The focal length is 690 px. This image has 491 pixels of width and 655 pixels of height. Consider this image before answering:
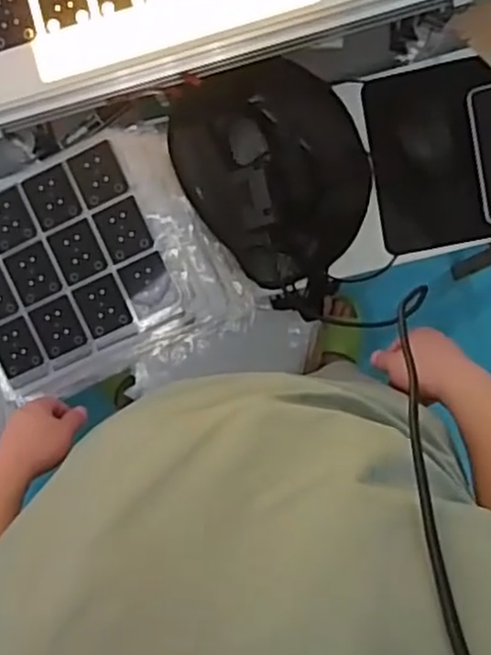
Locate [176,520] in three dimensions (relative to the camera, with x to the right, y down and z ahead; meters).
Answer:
(-0.037, 0.103, 0.354)

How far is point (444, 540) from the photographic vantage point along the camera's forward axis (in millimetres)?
311

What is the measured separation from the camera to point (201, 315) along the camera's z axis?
85.2 centimetres

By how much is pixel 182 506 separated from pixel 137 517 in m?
0.025

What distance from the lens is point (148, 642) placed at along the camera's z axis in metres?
0.273

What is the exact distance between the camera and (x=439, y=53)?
909 millimetres

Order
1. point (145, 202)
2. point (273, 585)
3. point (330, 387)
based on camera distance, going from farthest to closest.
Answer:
point (145, 202) → point (330, 387) → point (273, 585)

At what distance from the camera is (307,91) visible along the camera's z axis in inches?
34.25

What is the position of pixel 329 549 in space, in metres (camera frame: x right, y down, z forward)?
(0.036, 0.101, 0.310)

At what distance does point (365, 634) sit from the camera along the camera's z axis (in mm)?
260

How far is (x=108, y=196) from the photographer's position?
0.814 metres

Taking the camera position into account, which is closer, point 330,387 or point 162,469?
point 162,469

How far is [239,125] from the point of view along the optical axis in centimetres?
87.5

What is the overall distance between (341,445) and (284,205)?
1.784ft

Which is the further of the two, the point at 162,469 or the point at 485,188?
the point at 485,188

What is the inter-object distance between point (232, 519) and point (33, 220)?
1.878 ft

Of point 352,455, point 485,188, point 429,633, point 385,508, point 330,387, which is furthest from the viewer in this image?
point 485,188

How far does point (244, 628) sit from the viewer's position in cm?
27.4

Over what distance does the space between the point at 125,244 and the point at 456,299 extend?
1.000m

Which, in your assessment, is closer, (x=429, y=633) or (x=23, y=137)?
(x=429, y=633)

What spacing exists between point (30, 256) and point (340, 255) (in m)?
0.390

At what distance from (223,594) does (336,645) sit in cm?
5.8

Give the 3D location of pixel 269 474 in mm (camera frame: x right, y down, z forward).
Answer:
(12, 83, 380)
